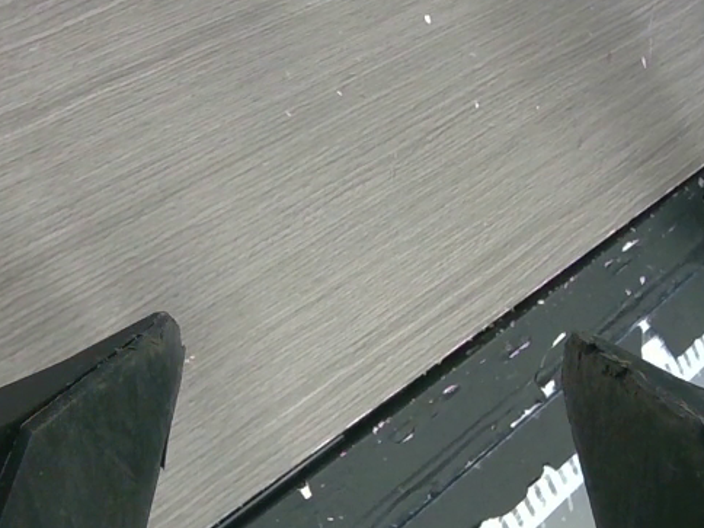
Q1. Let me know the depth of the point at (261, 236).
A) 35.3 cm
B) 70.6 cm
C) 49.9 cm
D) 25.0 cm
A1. A

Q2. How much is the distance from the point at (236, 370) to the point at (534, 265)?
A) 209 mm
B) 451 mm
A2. A

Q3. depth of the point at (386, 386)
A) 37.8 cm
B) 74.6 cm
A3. A

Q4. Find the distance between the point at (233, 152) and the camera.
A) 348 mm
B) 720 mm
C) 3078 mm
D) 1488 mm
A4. A

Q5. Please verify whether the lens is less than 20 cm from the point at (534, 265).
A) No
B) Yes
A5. A

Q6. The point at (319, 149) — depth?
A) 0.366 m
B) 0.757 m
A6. A

